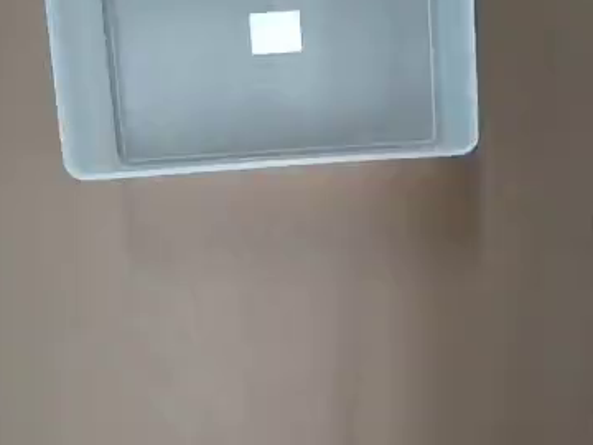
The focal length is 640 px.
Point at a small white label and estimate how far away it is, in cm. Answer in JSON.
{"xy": [275, 30], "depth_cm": 57.8}
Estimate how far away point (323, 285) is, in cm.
61.0
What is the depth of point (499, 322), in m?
0.618
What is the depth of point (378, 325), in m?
0.616
